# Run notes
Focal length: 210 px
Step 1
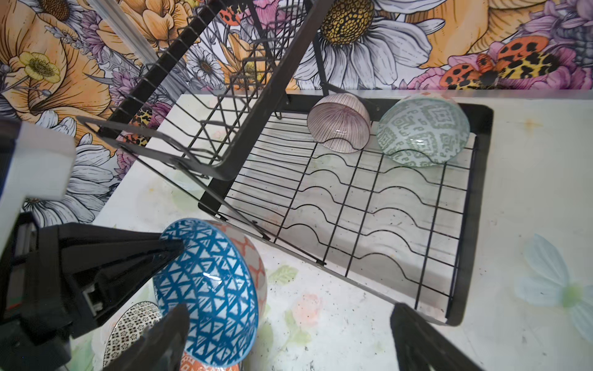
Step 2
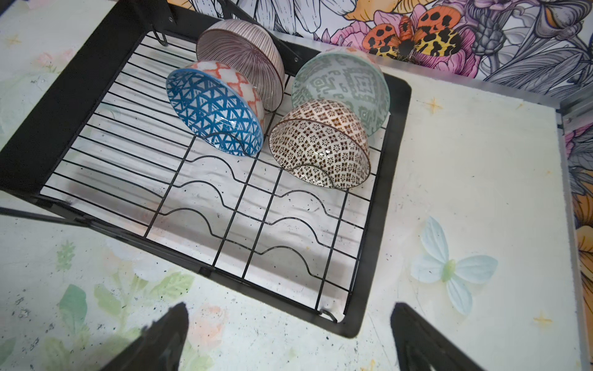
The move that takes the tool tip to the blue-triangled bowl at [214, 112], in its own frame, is 10.0 cm left, 5.6 cm up and 24.1 cm forward.
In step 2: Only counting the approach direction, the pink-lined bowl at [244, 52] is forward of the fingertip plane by 27.1 cm.
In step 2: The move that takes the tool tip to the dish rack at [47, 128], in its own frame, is 28.8 cm left, 4.4 cm up and 19.9 cm forward.
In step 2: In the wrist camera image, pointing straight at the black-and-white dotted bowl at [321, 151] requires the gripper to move up.
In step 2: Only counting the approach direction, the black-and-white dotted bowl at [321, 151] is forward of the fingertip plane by 21.6 cm.
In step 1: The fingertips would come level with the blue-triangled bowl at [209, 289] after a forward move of 9.1 cm.
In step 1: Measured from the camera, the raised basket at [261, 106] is 16.0 cm away.
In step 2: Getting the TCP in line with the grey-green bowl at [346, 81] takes 7.8 cm right and 9.2 cm up.
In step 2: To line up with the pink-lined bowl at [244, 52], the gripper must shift left.
